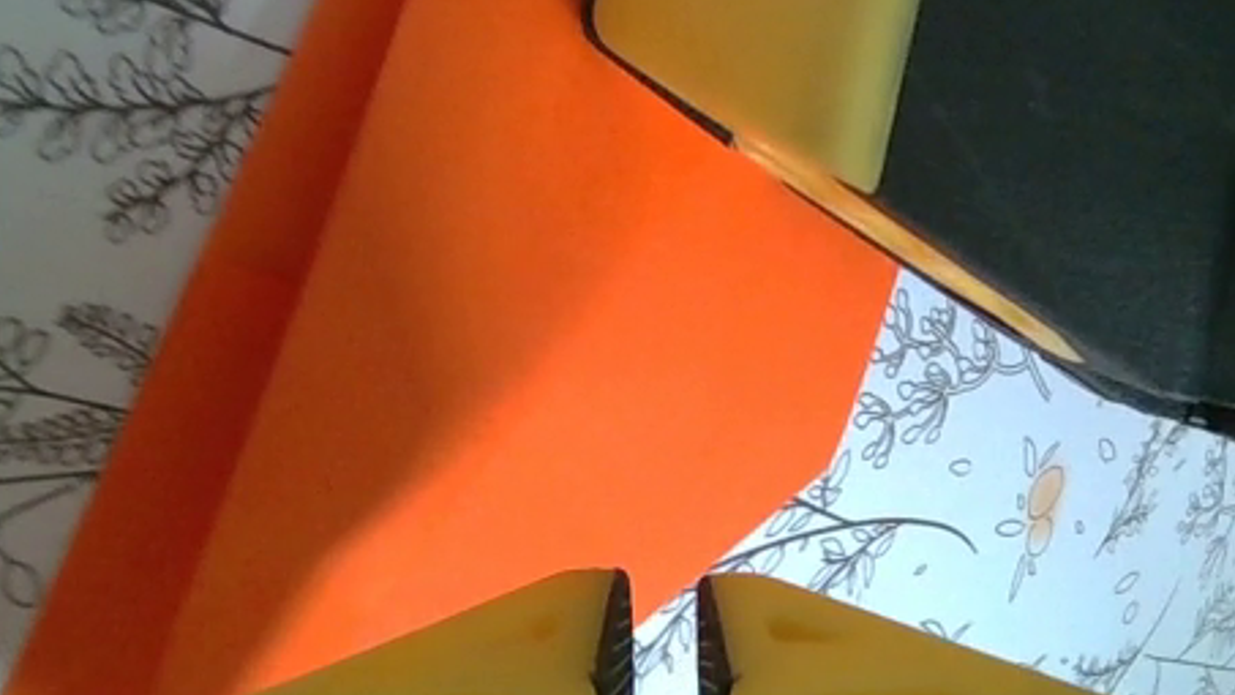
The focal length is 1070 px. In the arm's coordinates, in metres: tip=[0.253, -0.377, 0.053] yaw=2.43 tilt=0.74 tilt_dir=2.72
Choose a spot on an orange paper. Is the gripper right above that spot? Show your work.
Orange paper: pixel (505, 331)
Going straight down, the gripper lands at: (451, 475)
Gap right in the picture: about 0.008 m
Gap up in the picture: about 0.016 m
Picture right, in the arm's axes = (cos(yaw), sin(yaw)) = (cos(2.43), sin(2.43)) = (-0.757, 0.653)
Picture up, in the arm's axes = (-sin(yaw), cos(yaw)) = (-0.653, -0.757)
Move = gap right * picture right + gap up * picture up = 0.008 * (-0.757, 0.653) + 0.016 * (-0.653, -0.757) = (-0.017, -0.007) m
Target = tip + move = (0.253, -0.377) + (-0.017, -0.007) = (0.236, -0.384) m
Length of the move = sqrt((-0.017)^2 + (-0.007)^2) = 0.018 m
Lined up (within 0.02 m)? 0.018 < 0.02, so yes
